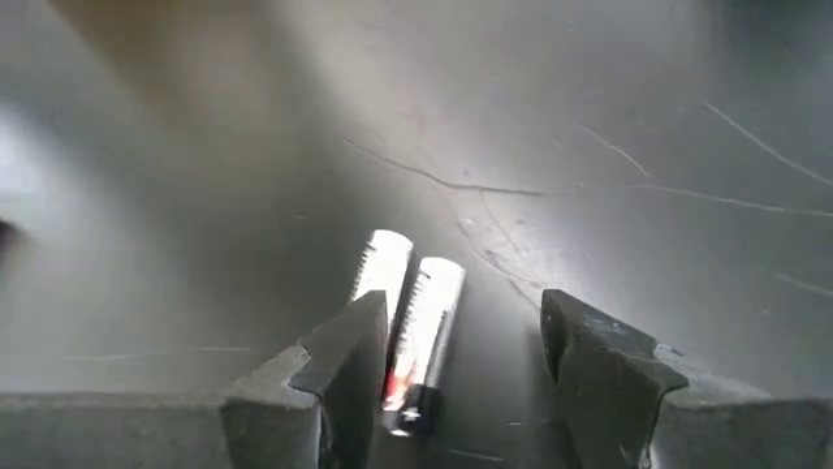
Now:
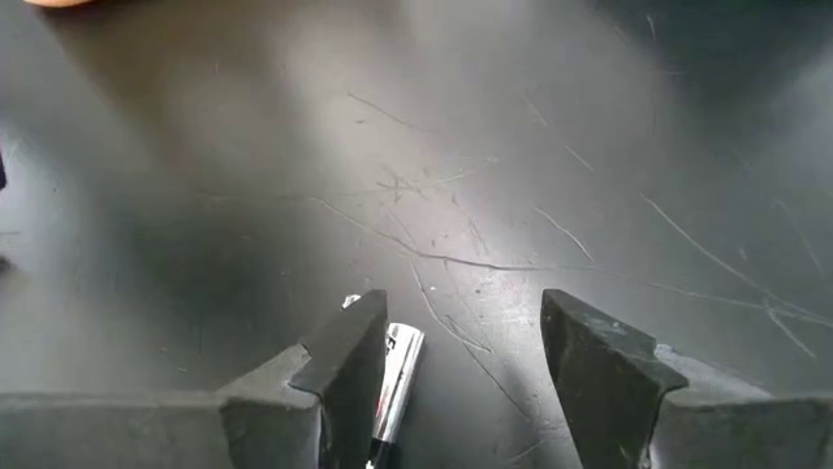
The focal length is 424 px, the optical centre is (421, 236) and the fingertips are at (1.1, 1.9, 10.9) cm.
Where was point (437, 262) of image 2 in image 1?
[472, 193]
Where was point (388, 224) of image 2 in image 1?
[413, 157]
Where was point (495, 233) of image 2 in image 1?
[535, 158]
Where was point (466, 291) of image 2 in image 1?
[507, 221]
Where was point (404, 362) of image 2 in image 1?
[446, 300]
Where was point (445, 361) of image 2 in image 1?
[487, 298]
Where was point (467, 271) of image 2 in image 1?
[507, 200]
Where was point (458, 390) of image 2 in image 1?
[504, 327]
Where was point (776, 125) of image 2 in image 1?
out of view
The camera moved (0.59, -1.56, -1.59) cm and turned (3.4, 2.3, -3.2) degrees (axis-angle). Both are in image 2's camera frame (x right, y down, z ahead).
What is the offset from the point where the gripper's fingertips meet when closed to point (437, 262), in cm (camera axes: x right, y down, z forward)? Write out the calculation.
Same point in image 1: (472, 193)
Lens distortion: small
With the camera's turn undone = (472, 193) rotated by (-3.4, -2.3, 3.2) degrees = (456, 221)
Disparity in y = 221 - 262 = -41 px
Pixels from centre = 221 - 236 = -15 px
Depth = (focal length × move down - pixels from centre × move ahead) / disparity = (424 × (-1.56) - (-15) × (-1.59)) / (-41) = (-661.44 - 23.85) / (-41) = -685.29 / (-41) = 16.7 cm
Right of the camera = (x - centre x) × depth / focal length = (437 - 421) × 16.7 / 424 = 0.6 cm
Down from the camera = (y - centre y) × depth / focal length = (262 - 236) × 16.7 / 424 = 1.0 cm
From the fingertips = (right, down, depth) - fingertips = (0.6, 1.0, 16.7) - (1.1, 1.9, 10.9) = (-0.5, -0.9, 5.8) cm
Between the fingers? no
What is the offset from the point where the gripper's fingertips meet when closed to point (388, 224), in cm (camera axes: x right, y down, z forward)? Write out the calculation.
Same point in image 1: (413, 157)
Lens distortion: small
With the camera's turn undone = (413, 157) rotated by (-3.4, -2.3, 3.2) degrees = (400, 182)
Disparity in y = 182 - 224 = -42 px
Pixels from centre = 182 - 236 = -54 px
Depth = (focal length × move down - pixels from centre × move ahead) / disparity = (424 × (-1.56) - (-54) × (-1.59)) / (-42) = (-661.44 - 85.86) / (-42) = -747.3 / (-42) = 17.8 cm
Right of the camera = (x - centre x) × depth / focal length = (388 - 421) × 17.8 / 424 = -1.4 cm
Down from the camera = (y - centre y) × depth / focal length = (224 - 236) × 17.8 / 424 = -0.5 cm
From the fingertips = (right, down, depth) - fingertips = (-1.4, -0.5, 17.8) - (1.1, 1.9, 10.9) = (-2.5, -2.4, 6.9) cm
Between the fingers? no
